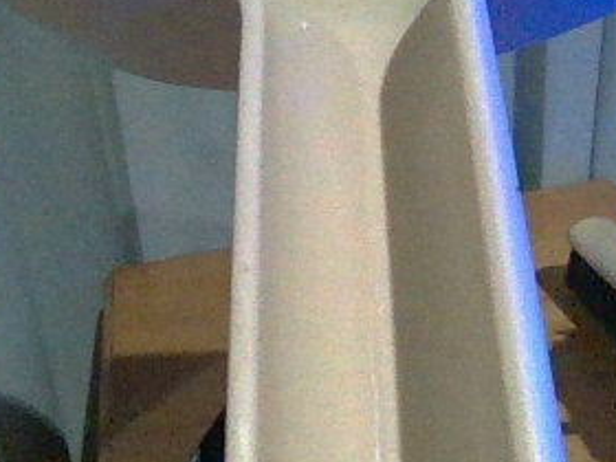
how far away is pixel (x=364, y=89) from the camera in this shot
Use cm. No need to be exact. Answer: The camera is 12 cm from pixel (x=364, y=89).
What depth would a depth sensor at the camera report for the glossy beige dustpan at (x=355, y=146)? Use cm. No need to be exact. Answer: It's roughly 12 cm from the lens.
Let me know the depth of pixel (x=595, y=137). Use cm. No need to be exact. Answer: 88 cm from the camera.
